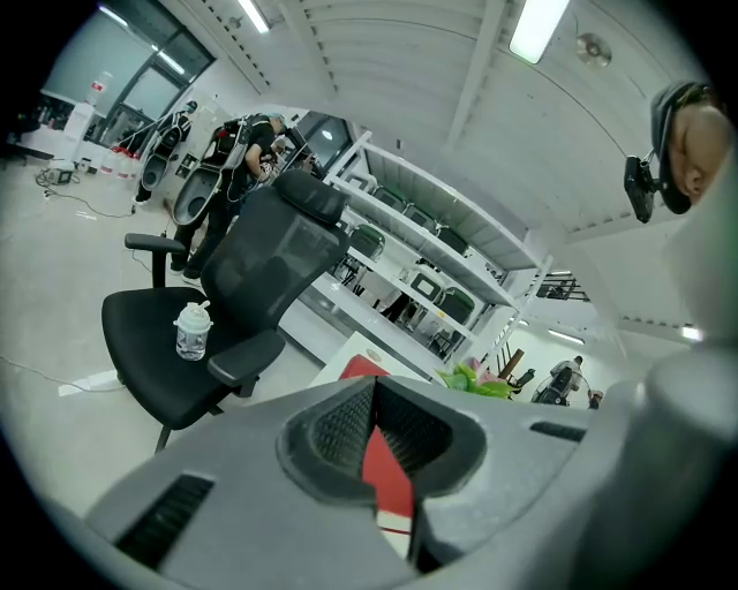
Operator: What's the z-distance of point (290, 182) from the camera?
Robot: Seen from the camera, point (290, 182) lies at a depth of 0.60 m.
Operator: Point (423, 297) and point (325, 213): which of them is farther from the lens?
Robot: Ranking point (423, 297) and point (325, 213) by depth, the farther comes out as point (423, 297).
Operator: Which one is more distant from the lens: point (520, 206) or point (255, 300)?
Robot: Of point (520, 206) and point (255, 300), the more remote from the camera is point (520, 206).
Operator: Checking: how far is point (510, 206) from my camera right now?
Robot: Looking through the camera, point (510, 206) is about 1.77 m away.
